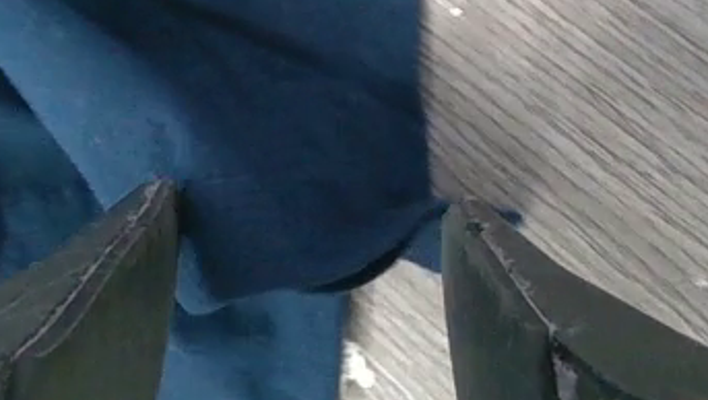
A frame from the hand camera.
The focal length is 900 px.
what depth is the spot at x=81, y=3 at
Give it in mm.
Around 163 mm.
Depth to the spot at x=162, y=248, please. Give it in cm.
Around 14 cm.
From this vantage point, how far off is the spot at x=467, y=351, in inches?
Around 5 in.
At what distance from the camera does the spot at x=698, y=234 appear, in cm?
Around 16 cm.
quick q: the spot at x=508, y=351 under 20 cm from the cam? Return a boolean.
True
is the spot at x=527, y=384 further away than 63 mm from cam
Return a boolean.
True
